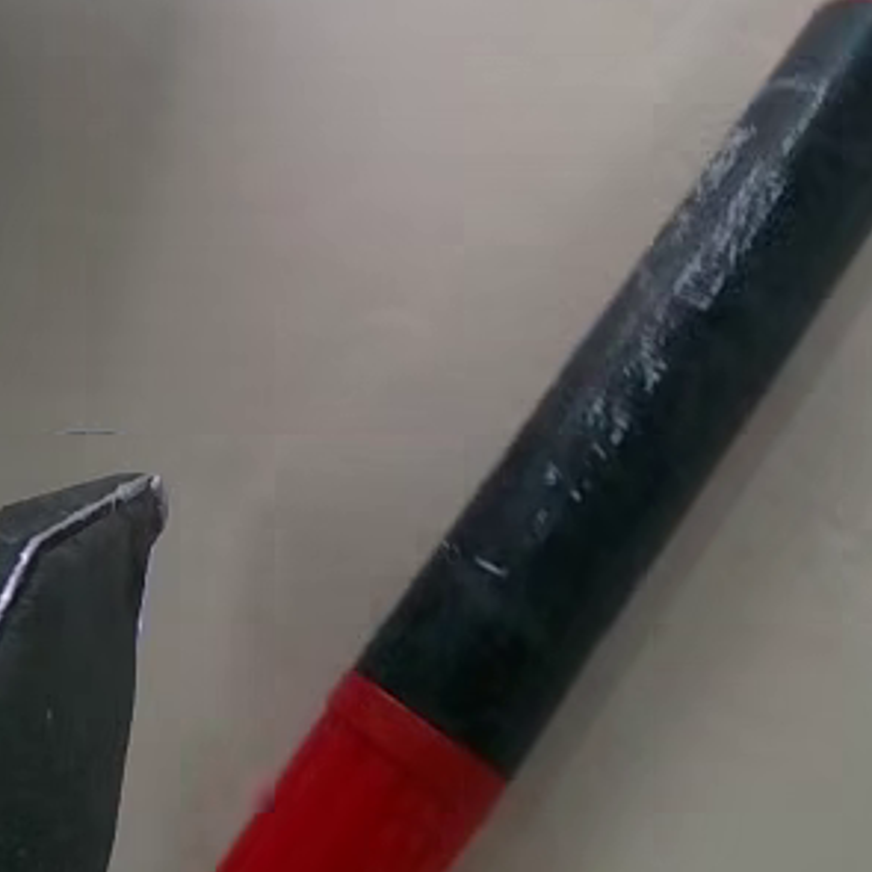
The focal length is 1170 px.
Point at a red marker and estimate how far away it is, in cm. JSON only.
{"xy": [453, 690], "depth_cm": 10.9}
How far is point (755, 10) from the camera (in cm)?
14.1
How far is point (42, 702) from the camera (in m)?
0.072
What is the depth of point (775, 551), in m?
0.125
